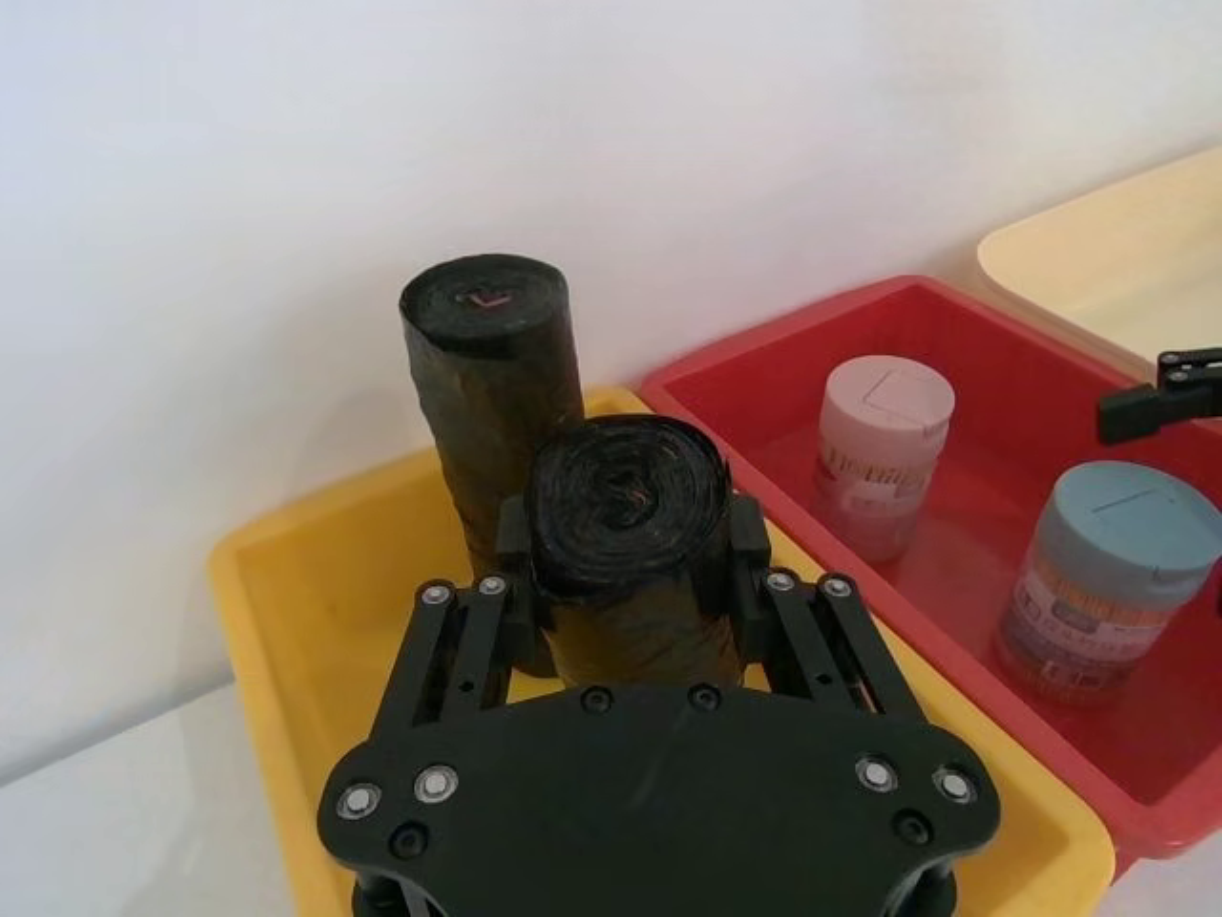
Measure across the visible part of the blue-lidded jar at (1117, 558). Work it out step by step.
Real span ≈ 9.0 cm
Endpoints: (1050, 695), (1161, 472)
Span in the image = sqrt((1161 - 1050)^2 + (695 - 472)^2) = 249 px
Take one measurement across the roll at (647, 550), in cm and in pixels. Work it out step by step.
Real span ≈ 4.1 cm
Endpoints: (532, 556), (728, 546)
Span in the image = sqrt((728 - 532)^2 + (556 - 546)^2) = 196 px
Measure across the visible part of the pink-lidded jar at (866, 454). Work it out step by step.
Real span ≈ 4.7 cm
Endpoints: (820, 442), (933, 471)
Span in the image = sqrt((933 - 820)^2 + (471 - 442)^2) = 117 px
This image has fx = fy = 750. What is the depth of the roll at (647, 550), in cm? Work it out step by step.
Depth = focal length * real span / span in the image = 750 * 4.1 / 196 = 15.7 cm
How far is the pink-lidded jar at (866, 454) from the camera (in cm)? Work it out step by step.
Depth = focal length * real span / span in the image = 750 * 4.7 / 117 = 30.1 cm
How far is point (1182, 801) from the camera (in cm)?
18.7
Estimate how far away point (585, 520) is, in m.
0.159
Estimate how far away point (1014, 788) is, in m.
0.183
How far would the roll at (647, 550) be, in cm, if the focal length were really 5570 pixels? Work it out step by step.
Depth = focal length * real span / span in the image = 5570 * 4.1 / 196 = 116.5 cm
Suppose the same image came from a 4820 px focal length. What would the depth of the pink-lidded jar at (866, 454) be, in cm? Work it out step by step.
Depth = focal length * real span / span in the image = 4820 * 4.7 / 117 = 193.6 cm
